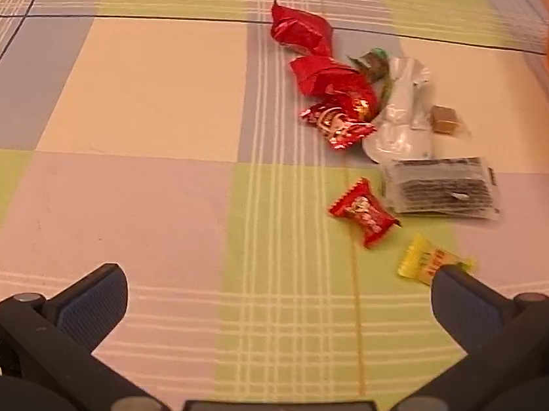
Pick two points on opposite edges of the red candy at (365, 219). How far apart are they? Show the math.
True size ≈ 3.6 cm
Edge pixels: (345, 192), (380, 238)
Apparent size = sqrt((380 - 345)^2 + (238 - 192)^2) = 58 px
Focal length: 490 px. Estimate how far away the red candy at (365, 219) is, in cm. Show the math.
Depth = focal length * true size / apparent size = 490 * 3.6 / 58 = 30.4 cm
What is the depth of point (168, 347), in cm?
24.2
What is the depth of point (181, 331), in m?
0.249
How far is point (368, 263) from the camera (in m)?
0.292
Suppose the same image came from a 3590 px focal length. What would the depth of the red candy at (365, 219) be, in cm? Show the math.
Depth = focal length * true size / apparent size = 3590 * 3.6 / 58 = 222.8 cm
